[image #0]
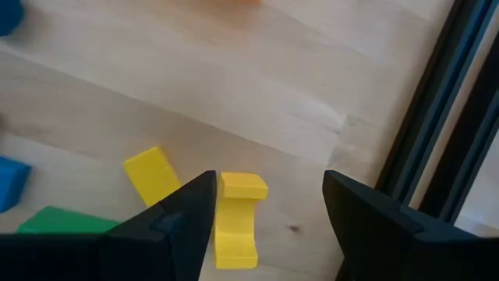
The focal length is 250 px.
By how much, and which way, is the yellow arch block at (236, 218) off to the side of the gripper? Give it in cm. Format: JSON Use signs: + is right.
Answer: {"right_cm": -1.9}
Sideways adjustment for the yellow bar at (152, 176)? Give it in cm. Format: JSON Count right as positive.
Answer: {"right_cm": -7.4}
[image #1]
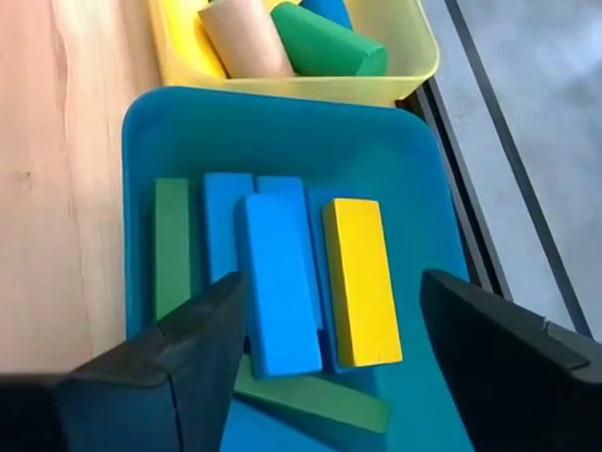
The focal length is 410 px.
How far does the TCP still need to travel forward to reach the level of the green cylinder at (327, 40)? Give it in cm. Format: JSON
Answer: {"answer_cm": 11.5}
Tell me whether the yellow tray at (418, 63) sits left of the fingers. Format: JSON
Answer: {"answer": false}
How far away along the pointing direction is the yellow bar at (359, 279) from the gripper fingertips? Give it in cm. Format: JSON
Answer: {"answer_cm": 6.6}
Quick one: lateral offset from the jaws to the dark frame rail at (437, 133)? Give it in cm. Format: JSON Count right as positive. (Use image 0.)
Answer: {"right_cm": 14.4}
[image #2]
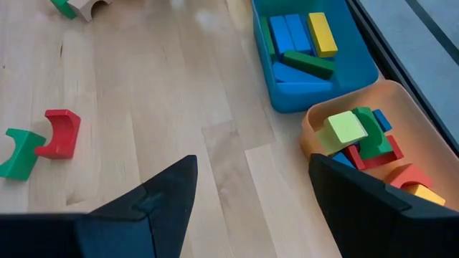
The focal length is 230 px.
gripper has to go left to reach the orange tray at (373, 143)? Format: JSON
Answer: {"answer": false}
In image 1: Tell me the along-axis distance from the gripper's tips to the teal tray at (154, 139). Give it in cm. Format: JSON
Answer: {"answer_cm": 5.5}
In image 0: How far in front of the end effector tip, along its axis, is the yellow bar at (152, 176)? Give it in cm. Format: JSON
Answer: {"answer_cm": 5.1}
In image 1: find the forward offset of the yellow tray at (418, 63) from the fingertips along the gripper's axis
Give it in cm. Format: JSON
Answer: {"answer_cm": 11.4}
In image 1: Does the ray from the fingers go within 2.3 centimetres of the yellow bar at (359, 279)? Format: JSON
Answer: {"answer": false}
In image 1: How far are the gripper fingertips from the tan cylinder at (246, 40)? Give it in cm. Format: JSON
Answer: {"answer_cm": 12.6}
